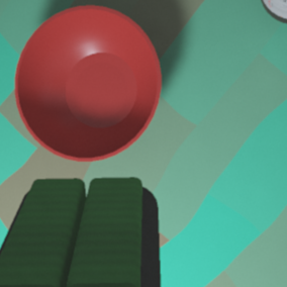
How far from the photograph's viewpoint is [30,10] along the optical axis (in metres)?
0.436

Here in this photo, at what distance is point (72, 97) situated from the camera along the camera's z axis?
0.420 m

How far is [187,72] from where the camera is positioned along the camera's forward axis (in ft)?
1.308

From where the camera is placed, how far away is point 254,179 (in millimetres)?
383

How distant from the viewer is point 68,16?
1.263 feet
